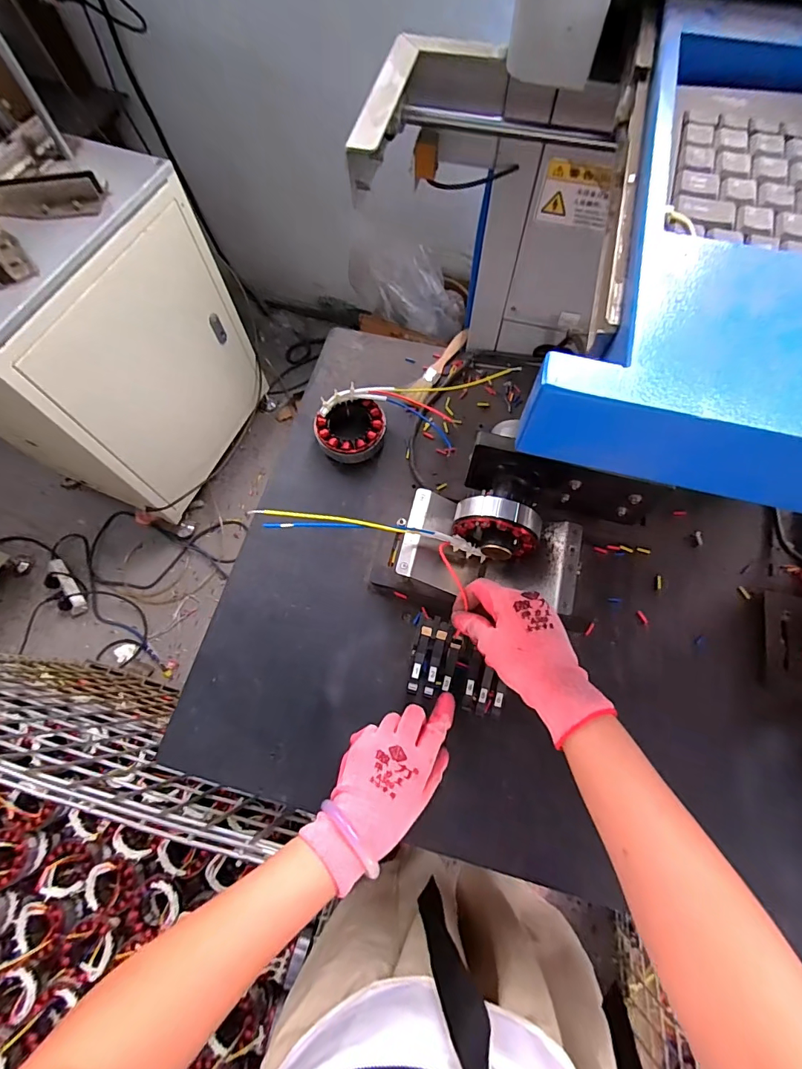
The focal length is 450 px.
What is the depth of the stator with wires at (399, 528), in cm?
44.0
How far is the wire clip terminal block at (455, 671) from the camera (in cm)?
46.5
